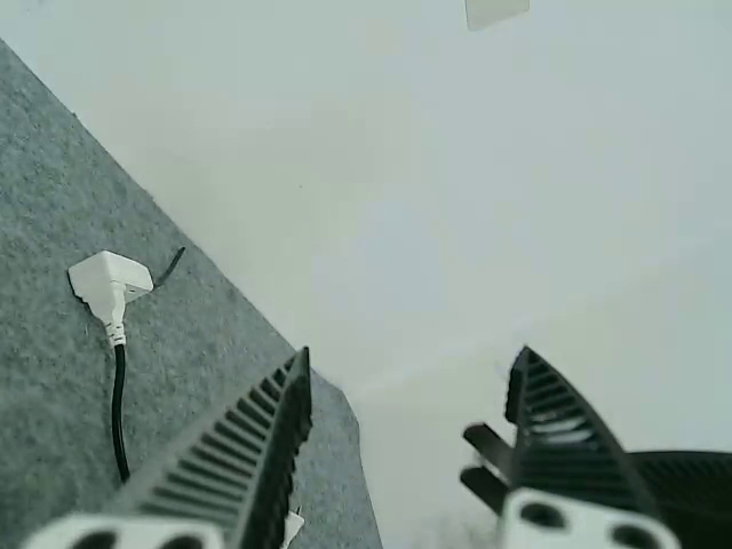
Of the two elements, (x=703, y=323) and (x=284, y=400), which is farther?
(x=703, y=323)

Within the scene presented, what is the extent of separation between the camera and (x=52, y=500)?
0.237m

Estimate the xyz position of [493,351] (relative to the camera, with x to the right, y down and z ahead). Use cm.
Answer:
(19.1, 11.2, 75.7)

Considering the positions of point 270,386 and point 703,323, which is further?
point 703,323

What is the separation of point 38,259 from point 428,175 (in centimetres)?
36.1

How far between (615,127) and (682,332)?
0.299 metres

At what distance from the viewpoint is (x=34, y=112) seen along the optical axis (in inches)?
14.23

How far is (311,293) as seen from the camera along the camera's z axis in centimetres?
62.6

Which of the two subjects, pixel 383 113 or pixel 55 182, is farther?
pixel 383 113

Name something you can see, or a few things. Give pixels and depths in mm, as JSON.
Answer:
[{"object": "pale wall", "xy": [515, 205], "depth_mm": 596}]

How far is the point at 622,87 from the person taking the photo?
50.8 centimetres

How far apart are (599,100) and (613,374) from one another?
36.0 cm

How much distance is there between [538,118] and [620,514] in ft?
1.635

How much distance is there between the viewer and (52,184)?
0.345 metres

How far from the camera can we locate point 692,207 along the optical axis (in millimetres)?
668

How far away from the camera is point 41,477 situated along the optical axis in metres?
0.237

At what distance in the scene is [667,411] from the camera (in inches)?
25.20

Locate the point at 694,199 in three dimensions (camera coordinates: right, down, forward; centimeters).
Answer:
(42.2, -9.7, 65.9)
